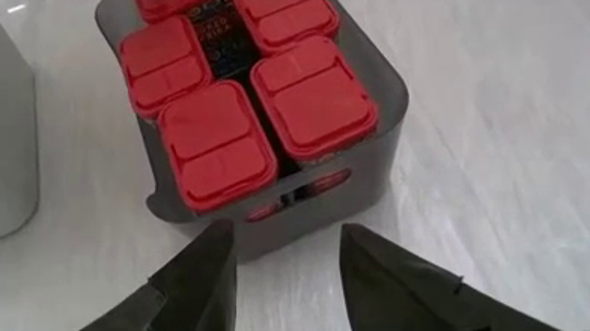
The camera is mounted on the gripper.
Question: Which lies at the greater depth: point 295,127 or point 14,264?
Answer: point 14,264

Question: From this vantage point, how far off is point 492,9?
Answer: 0.371 m

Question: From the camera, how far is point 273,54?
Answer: 0.268 m

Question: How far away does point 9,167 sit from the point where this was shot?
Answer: 0.316 m

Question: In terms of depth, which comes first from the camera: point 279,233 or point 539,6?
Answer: point 279,233

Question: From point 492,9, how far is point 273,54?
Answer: 0.195 m

